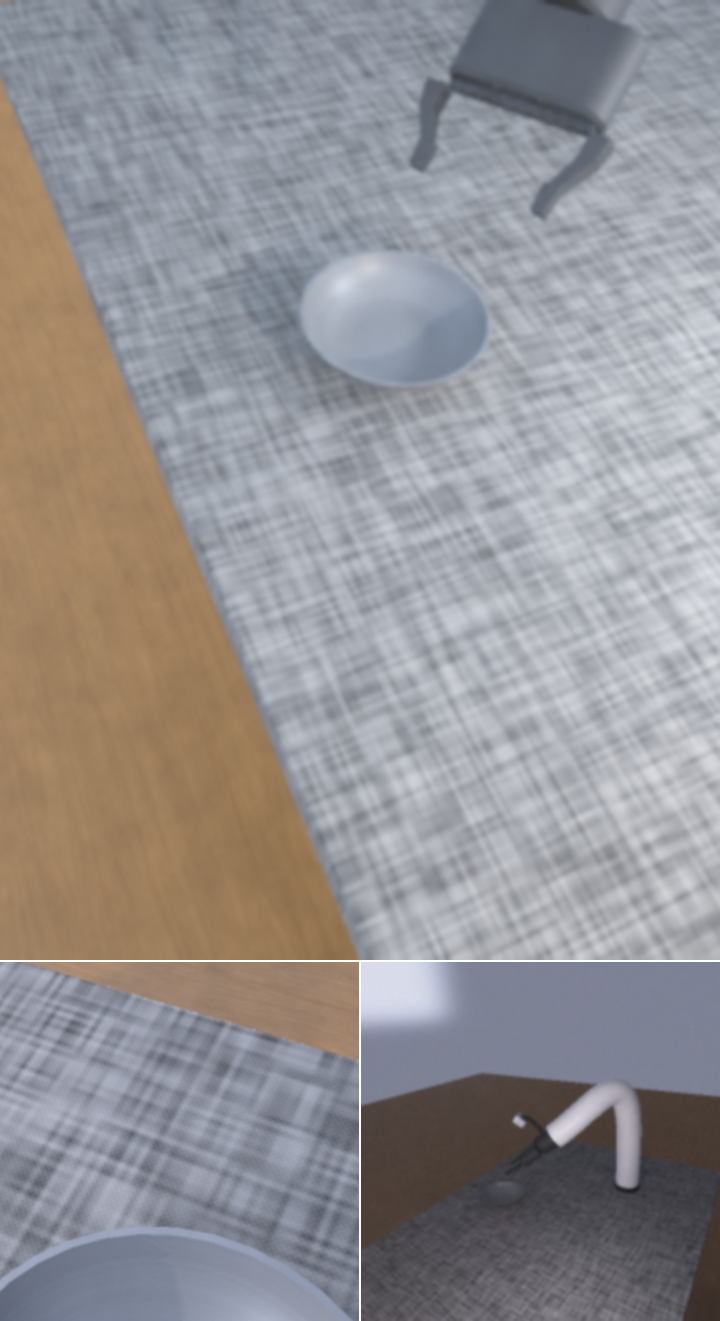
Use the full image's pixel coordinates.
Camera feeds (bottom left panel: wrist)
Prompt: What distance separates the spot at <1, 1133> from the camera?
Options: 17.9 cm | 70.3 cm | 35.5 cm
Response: 35.5 cm

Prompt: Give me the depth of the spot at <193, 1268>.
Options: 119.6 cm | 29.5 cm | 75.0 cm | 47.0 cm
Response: 29.5 cm

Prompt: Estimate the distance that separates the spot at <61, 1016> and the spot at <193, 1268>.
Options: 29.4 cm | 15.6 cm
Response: 15.6 cm

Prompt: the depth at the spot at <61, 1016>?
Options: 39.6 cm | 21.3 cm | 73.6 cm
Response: 39.6 cm

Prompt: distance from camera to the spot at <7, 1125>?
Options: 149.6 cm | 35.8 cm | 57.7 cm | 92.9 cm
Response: 35.8 cm

